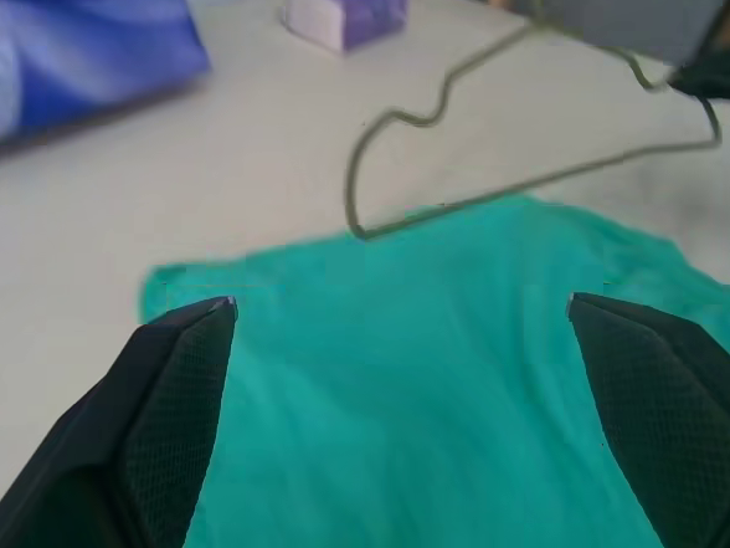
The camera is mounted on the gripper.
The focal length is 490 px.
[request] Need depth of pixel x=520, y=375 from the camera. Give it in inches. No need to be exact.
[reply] 11 in
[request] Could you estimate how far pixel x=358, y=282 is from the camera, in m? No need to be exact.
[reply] 0.31 m
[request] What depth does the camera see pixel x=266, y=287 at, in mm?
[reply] 304 mm
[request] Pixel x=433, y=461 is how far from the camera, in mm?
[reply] 236 mm
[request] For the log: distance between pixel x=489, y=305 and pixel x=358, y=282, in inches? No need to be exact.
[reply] 3 in
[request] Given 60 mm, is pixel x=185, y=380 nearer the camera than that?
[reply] no
